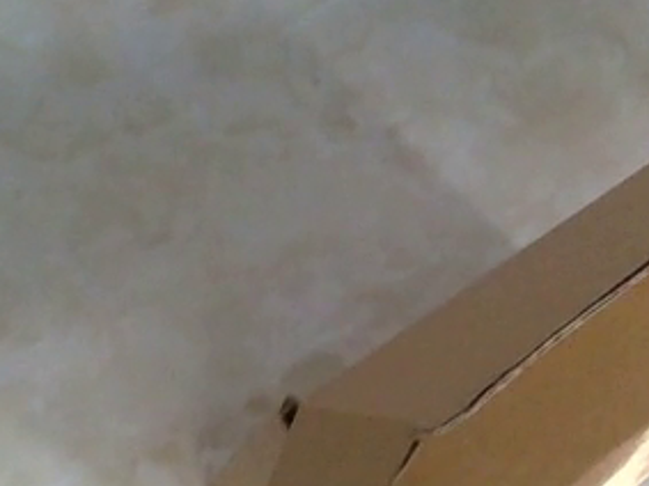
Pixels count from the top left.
Check if pixel (565, 429) is closer to camera than pixel (129, 209). Write 1 for yes and 0 for no.

1

Check if pixel (503, 56) is closer to camera than pixel (97, 207). Write 1 for yes and 0 for no.

0

What depth would a depth sensor at the camera report for pixel (370, 255)? [inches]

13.4

What's the as-the-crow-flies distance from pixel (407, 166) to pixel (565, 429)? [inches]

7.9

Find the distance between pixel (129, 209) and pixel (370, 255). [inches]

3.5

